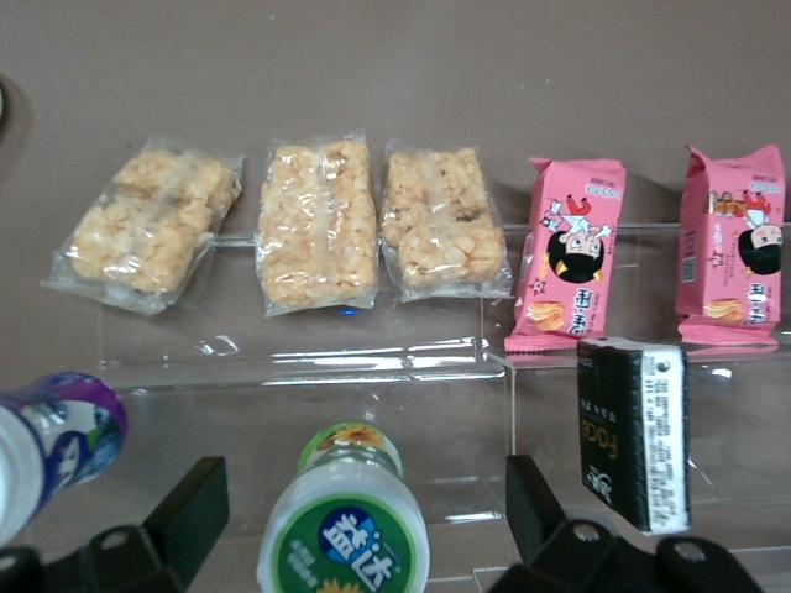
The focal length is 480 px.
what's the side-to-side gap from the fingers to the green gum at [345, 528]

Left by 0.8 cm

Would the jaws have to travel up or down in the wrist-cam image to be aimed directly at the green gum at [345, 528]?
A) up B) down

B) down

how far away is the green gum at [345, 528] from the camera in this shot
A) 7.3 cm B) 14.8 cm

B) 14.8 cm

